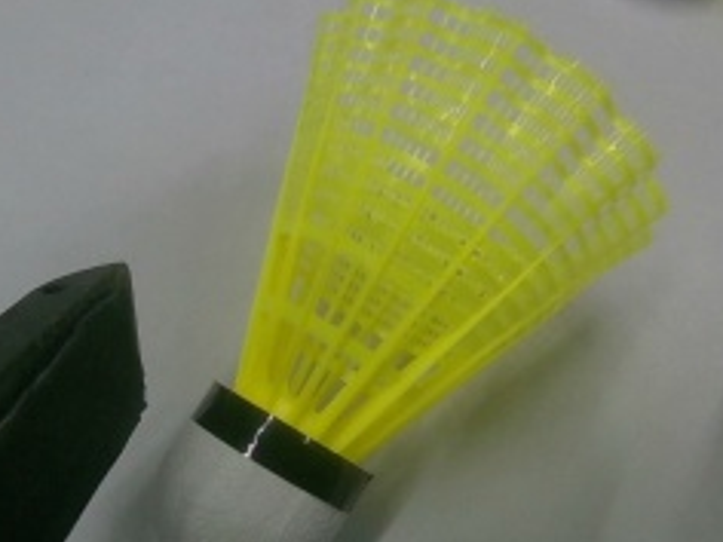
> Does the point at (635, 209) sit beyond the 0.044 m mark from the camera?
Yes.
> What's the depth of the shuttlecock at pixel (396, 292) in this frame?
0.088 m.
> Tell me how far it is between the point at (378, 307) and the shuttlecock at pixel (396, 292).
0.003 m.
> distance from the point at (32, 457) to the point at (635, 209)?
0.083 m.
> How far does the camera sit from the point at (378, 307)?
0.088 m.
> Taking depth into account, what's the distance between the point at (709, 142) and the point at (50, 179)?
0.156 m.
